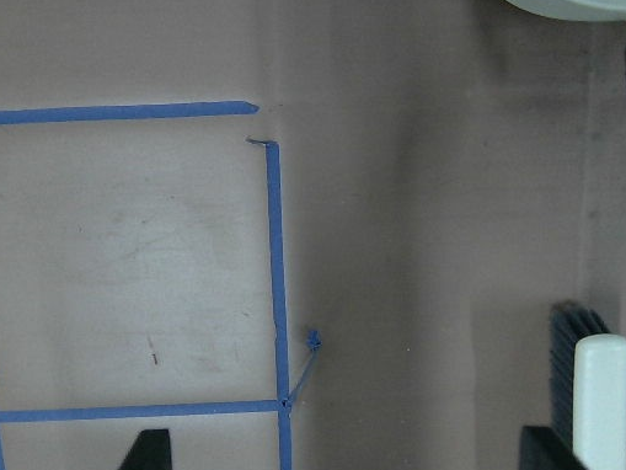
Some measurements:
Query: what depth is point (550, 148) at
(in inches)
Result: 17 inches.
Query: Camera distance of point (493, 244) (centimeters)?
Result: 45 centimeters.
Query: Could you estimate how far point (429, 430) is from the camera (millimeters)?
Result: 475 millimeters.
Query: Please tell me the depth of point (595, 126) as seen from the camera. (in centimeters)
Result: 44 centimeters.
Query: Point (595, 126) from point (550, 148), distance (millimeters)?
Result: 38 millimeters.
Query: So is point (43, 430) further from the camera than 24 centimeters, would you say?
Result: Yes.
